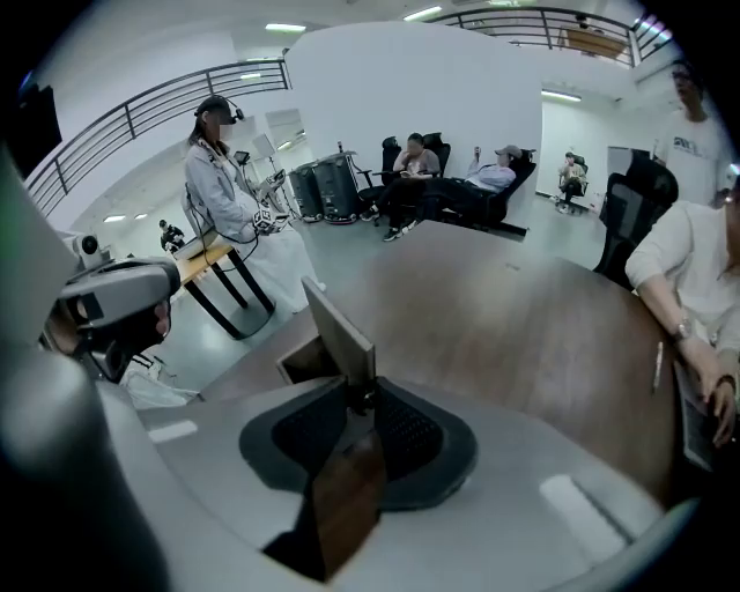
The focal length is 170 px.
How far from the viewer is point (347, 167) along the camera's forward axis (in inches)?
87.80

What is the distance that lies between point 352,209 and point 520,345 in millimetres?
2799

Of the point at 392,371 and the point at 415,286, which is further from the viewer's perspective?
the point at 415,286

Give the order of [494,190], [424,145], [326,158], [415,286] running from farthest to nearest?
[326,158] → [424,145] → [494,190] → [415,286]

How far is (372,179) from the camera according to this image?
2.44 metres

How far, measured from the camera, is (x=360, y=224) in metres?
2.52

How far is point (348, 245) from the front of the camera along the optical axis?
2119mm

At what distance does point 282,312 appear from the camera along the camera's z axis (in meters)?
1.34

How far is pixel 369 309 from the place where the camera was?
1.053 ft

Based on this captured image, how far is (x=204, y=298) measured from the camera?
0.98 meters

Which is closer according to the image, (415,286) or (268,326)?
(415,286)

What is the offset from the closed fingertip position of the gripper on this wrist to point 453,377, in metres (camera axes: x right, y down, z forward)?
(0.124, 0.063, 0.101)

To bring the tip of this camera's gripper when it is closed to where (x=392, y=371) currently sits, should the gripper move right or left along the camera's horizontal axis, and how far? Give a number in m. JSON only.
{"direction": "right", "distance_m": 0.042}

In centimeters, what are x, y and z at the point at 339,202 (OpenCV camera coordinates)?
(-43.5, -139.0, 254.4)

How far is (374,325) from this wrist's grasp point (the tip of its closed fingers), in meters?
0.19

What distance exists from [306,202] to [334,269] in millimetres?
1979

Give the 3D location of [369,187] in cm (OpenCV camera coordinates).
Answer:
(3.5, -159.3, 244.9)

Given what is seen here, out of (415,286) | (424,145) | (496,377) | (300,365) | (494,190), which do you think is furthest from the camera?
(424,145)

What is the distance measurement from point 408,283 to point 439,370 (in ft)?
0.60

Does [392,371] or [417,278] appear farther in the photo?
[417,278]

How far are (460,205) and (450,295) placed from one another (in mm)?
1582

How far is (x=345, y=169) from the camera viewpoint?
7.317 feet

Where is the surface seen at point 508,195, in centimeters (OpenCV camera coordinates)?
(126.0, -85.5, 119.1)

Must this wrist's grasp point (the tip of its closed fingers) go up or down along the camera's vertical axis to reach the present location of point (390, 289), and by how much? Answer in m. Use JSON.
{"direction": "up", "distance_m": 0.057}

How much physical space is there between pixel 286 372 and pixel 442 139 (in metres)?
2.46

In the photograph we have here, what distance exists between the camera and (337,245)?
2.18m

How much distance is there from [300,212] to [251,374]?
360.3cm
